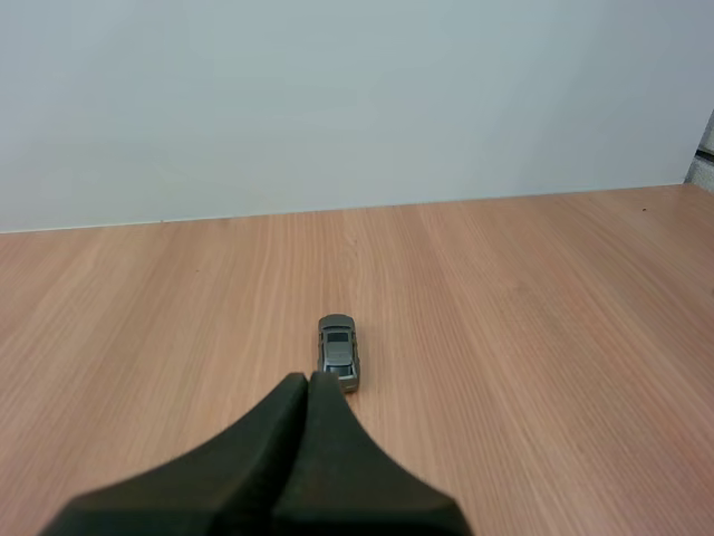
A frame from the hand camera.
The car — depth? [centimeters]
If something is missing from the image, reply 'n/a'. 27.3 cm.
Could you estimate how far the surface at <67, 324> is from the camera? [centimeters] 34.1 cm.
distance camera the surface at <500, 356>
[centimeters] 29.6 cm.
